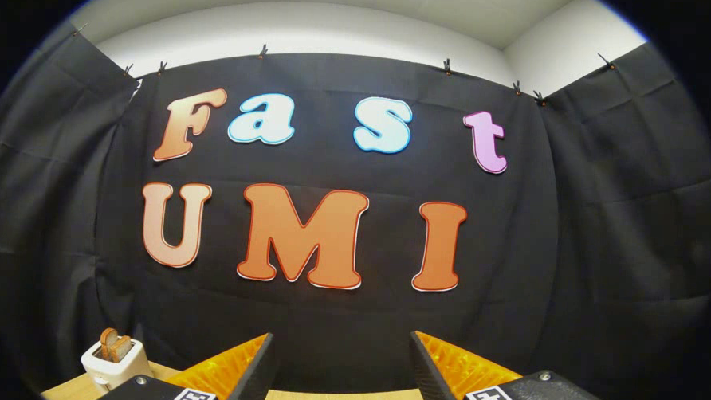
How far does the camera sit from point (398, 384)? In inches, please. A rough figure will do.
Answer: From where the picture was taken, point (398, 384) is about 25 inches away.
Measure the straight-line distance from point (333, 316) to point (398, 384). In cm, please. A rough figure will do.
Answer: The estimated distance from point (398, 384) to point (333, 316) is 36 centimetres.
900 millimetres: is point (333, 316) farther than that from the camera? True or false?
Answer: False.
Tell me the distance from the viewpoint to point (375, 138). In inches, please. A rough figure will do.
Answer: The z-distance from the camera to point (375, 138) is 31 inches.
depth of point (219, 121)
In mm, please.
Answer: The range from the camera to point (219, 121) is 778 millimetres.
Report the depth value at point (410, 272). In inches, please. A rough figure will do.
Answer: Point (410, 272) has a depth from the camera of 28 inches.
